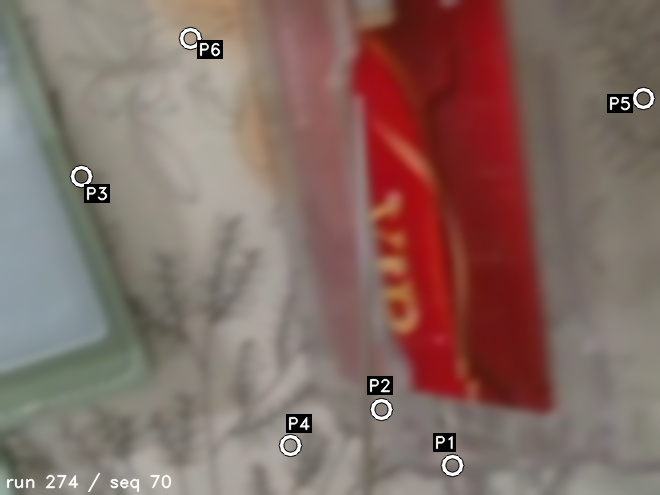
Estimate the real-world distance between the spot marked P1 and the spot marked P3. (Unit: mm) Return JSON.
{"answer_mm": 111}
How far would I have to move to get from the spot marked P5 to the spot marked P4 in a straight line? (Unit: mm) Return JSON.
{"answer_mm": 115}
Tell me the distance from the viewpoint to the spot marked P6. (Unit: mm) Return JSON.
{"answer_mm": 188}
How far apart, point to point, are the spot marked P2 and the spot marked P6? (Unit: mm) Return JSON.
{"answer_mm": 94}
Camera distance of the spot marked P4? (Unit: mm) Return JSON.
{"answer_mm": 209}
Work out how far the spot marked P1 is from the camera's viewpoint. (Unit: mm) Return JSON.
{"answer_mm": 211}
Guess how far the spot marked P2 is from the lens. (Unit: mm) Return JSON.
{"answer_mm": 203}
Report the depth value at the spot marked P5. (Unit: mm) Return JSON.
{"answer_mm": 194}
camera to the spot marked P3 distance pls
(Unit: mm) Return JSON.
{"answer_mm": 194}
